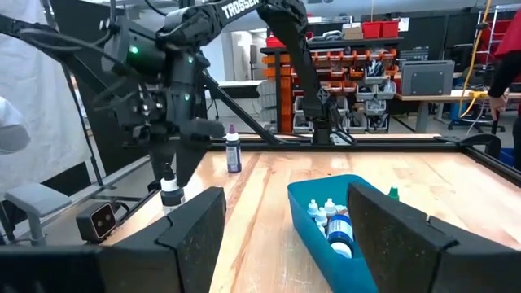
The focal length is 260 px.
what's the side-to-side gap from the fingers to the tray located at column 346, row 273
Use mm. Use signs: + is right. +77
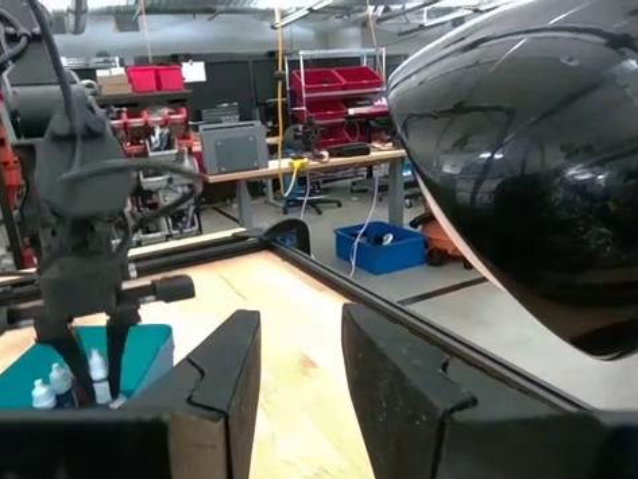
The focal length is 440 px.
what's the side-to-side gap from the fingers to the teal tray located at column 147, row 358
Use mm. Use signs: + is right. -124
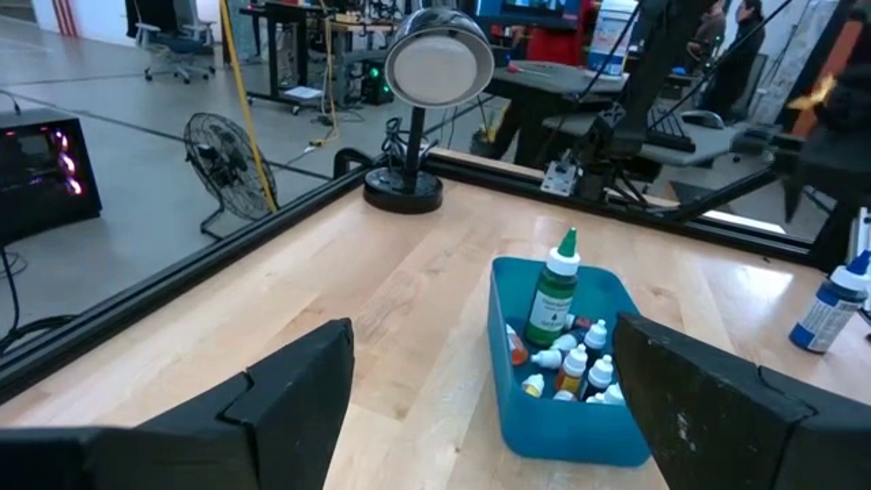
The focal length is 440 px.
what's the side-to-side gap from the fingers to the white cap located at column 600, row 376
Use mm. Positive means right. +115
